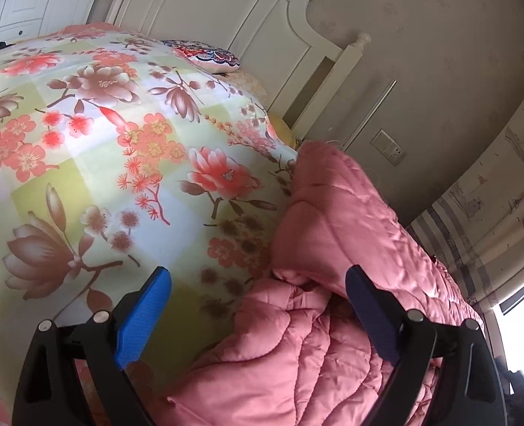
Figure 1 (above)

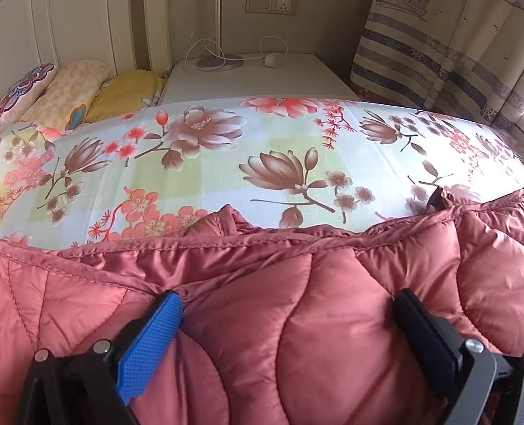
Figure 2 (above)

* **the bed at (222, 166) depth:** 19.6 cm
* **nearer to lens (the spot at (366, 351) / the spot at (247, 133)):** the spot at (366, 351)
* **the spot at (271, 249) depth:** 12.3 cm
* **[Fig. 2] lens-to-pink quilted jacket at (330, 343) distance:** 8.4 cm
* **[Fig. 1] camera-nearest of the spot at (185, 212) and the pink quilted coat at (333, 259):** the pink quilted coat at (333, 259)
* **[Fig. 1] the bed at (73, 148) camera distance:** 12.0 cm
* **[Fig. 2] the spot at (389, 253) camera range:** 11.7 cm
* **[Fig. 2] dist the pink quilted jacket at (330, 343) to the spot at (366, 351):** 1.6 cm
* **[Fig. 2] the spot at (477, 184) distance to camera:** 20.5 cm
